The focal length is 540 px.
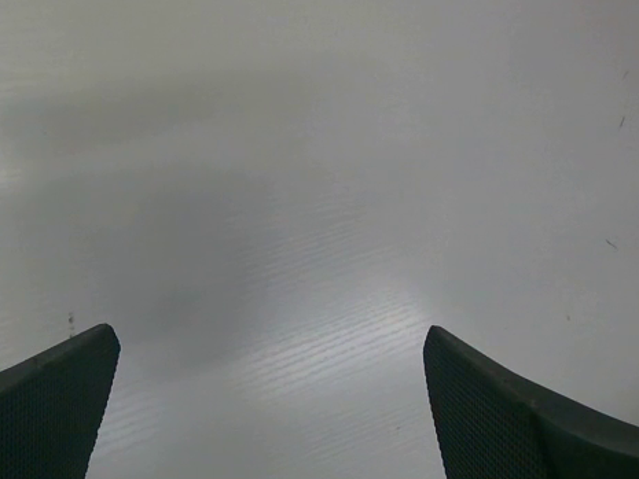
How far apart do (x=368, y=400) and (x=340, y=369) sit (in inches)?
1.33

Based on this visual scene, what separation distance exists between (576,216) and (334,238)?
0.217 metres

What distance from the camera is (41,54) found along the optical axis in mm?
245

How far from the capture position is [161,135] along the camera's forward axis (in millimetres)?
274

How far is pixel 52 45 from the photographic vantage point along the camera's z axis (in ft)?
0.809

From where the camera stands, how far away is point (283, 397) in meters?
0.324

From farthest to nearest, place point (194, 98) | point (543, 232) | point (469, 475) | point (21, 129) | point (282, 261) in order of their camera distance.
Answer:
point (543, 232) → point (282, 261) → point (194, 98) → point (21, 129) → point (469, 475)

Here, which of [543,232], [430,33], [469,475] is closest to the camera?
[469,475]

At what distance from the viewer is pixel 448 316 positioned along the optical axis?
1.248 ft

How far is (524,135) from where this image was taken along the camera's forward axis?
39.4cm

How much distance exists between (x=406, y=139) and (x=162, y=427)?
0.226 m

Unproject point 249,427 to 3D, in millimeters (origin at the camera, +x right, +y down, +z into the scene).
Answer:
(-42, 113, 316)

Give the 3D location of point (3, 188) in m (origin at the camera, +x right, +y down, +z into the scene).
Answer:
(-0.146, -0.024, 0.242)

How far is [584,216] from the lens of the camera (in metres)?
0.436

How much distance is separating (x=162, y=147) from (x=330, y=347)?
0.515ft

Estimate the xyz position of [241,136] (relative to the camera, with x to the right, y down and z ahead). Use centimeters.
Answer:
(-4.3, -5.5, 29.5)

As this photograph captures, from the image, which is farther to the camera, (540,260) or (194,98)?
(540,260)

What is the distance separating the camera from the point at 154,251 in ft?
0.912

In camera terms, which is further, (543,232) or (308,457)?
(543,232)

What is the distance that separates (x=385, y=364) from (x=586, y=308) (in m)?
0.200

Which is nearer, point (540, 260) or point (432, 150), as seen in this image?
point (432, 150)

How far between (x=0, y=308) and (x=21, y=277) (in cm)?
1.7

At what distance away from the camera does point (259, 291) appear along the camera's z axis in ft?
1.015
